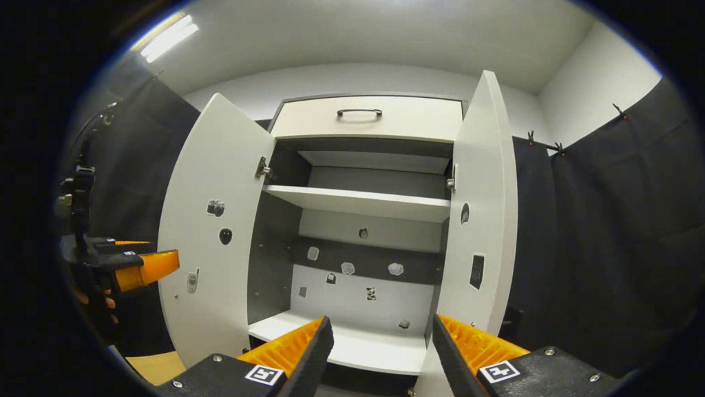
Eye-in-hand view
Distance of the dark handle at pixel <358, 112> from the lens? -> It's about 50.8 cm away.
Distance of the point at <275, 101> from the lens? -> It's about 178.0 cm away.
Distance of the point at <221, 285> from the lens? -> It's about 38.5 cm away.
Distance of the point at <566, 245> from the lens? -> It's about 55.5 cm away.
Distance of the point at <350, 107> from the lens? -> It's about 51.9 cm away.
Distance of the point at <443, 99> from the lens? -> It's about 47.2 cm away.
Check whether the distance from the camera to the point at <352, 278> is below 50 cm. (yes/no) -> no
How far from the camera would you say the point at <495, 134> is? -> The depth is 18.2 cm.
